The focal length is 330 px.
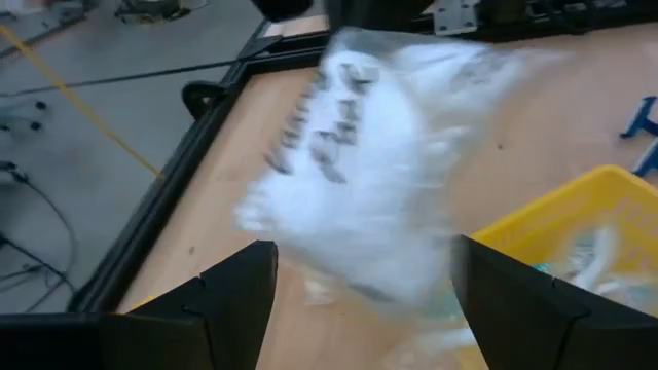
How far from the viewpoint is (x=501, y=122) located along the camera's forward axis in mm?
327

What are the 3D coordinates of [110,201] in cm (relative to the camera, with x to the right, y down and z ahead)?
(-119.5, 7.4, 178.4)

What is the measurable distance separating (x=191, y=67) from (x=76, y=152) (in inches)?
40.11

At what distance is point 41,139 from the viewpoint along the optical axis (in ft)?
8.083

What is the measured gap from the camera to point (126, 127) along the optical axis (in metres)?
2.261

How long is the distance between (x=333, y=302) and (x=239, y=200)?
154 millimetres

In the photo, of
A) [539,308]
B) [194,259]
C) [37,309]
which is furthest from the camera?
[37,309]

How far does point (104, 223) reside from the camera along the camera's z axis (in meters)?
1.685

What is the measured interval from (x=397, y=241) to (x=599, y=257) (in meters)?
0.175

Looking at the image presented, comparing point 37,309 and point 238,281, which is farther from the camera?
point 37,309

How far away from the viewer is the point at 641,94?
0.308 m

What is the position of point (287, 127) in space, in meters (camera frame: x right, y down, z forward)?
(-0.054, -0.073, 0.407)

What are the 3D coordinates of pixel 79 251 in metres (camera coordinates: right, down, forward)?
(-1.220, 0.305, 1.594)

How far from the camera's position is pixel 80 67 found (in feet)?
10.668

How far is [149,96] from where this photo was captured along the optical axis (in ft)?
8.176

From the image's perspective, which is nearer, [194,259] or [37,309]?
[194,259]

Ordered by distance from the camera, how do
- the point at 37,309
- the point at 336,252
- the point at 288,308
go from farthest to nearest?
the point at 37,309, the point at 288,308, the point at 336,252

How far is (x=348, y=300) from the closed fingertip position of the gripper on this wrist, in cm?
15.5

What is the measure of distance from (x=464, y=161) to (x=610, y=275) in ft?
0.462

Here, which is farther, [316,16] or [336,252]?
[316,16]

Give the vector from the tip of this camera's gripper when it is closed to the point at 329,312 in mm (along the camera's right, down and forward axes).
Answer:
(-12, 74, 138)

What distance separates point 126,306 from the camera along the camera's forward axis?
29.3cm

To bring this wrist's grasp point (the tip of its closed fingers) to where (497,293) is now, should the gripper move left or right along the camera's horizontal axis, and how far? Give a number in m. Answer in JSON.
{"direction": "right", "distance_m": 0.030}

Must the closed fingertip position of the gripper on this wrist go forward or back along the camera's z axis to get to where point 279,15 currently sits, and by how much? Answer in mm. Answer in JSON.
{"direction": "forward", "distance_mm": 102}

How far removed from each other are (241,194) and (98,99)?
304.5 cm

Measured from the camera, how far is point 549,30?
39.4 cm

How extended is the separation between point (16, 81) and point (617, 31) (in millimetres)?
4712
